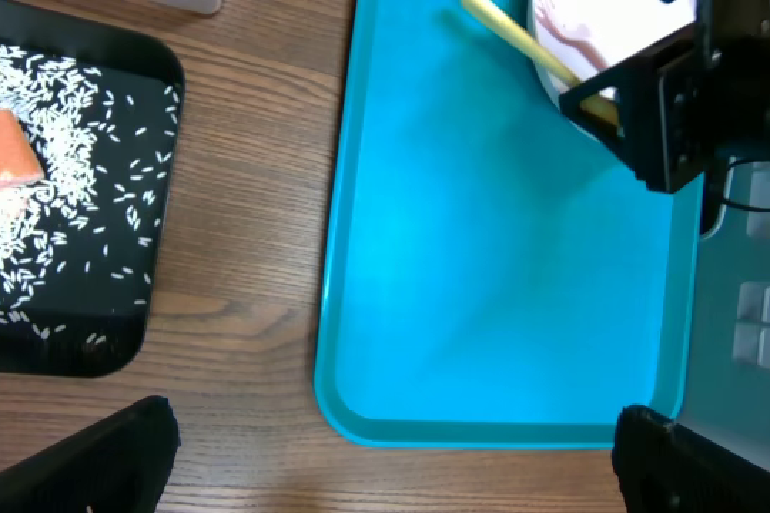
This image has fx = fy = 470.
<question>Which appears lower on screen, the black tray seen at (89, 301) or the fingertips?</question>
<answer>The fingertips.</answer>
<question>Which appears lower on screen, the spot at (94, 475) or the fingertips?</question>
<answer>The spot at (94, 475).</answer>
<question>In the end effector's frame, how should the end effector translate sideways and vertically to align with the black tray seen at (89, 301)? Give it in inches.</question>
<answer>7 inches left and 3 inches down.</answer>
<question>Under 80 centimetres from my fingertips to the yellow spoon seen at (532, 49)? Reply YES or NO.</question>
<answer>YES.</answer>
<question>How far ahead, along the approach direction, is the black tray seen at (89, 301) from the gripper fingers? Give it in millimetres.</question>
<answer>163 millimetres.</answer>
